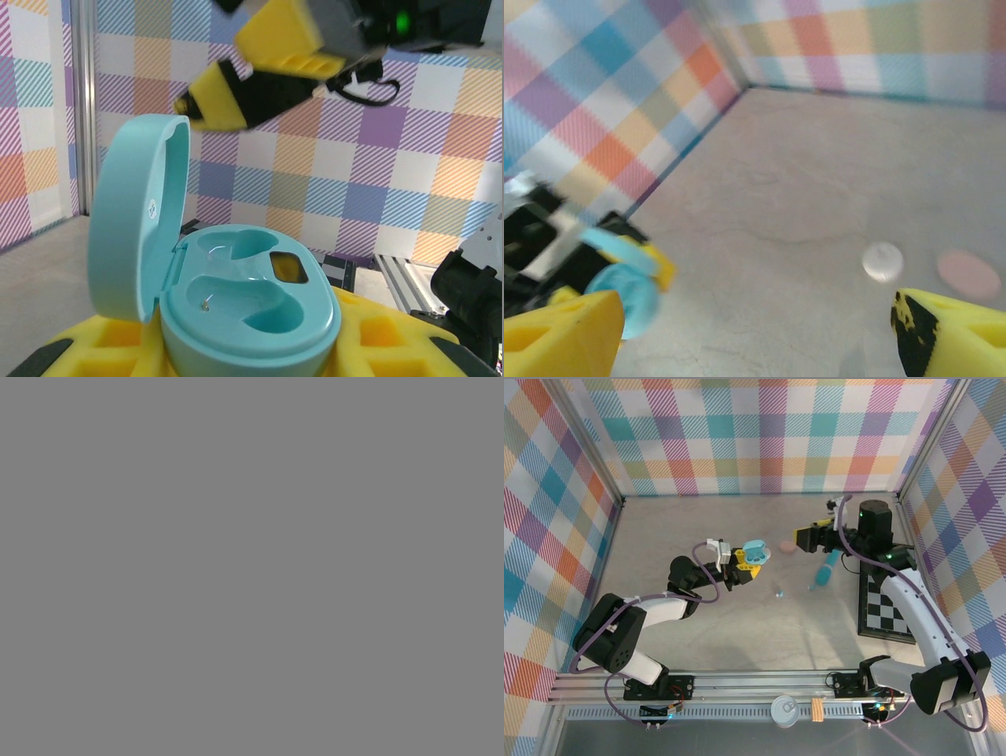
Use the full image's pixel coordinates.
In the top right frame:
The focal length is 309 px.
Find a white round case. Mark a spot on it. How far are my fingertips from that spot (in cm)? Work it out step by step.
Where the fingertips would meet: pixel (756, 306), depth ≈ 9.3 cm
White round case: pixel (883, 260), depth ≈ 38.2 cm
Forward = object depth - fingertip depth = 38.2 - 9.3 = 28.9 cm
Right of the fingertips ≈ 16.3 cm
Down from the fingertips ≈ 5.4 cm
Total distance = √(forward² + right² + down²) = √(28.9² + 16.3² + 5.4²) = 33.6 cm
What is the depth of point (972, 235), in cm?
37.0
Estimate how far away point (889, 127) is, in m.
0.540
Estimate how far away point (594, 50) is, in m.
0.664
